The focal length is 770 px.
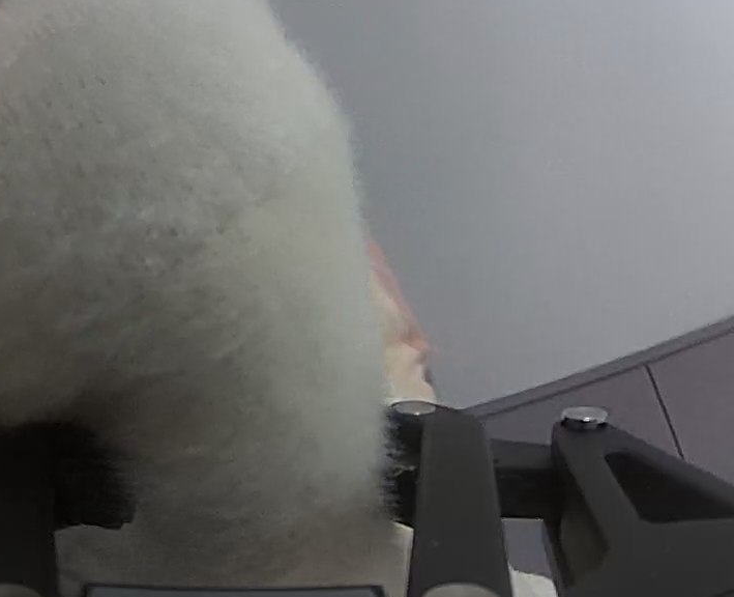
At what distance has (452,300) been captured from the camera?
6.669 ft

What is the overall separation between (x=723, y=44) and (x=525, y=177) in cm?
60.3

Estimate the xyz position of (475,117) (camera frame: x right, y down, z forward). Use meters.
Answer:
(0.265, -0.421, 1.802)

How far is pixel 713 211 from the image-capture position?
73.51 inches

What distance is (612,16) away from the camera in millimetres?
1665

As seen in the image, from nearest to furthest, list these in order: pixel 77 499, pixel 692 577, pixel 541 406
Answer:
pixel 692 577 < pixel 77 499 < pixel 541 406

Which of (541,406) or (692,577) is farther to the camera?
(541,406)

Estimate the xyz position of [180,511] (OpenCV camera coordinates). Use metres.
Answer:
(-0.024, 0.029, 0.100)

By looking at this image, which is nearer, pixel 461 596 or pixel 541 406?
pixel 461 596

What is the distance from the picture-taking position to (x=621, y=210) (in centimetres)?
188.3

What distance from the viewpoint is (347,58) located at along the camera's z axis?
1.75 m

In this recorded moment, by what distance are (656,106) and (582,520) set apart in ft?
6.12

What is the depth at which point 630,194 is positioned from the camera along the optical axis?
1.86 m

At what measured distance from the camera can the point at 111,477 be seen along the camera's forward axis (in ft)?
0.32

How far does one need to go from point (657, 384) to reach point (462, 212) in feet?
2.23

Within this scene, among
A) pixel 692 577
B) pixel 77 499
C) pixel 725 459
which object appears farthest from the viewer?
pixel 725 459

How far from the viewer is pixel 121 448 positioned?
0.313ft

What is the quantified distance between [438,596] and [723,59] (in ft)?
6.33

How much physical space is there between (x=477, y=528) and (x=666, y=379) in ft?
6.55

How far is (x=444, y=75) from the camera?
176.0 centimetres

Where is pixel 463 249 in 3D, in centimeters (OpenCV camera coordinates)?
(24.5, -12.1, 196.2)

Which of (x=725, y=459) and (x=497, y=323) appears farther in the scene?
(x=497, y=323)

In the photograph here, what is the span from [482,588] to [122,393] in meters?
0.05
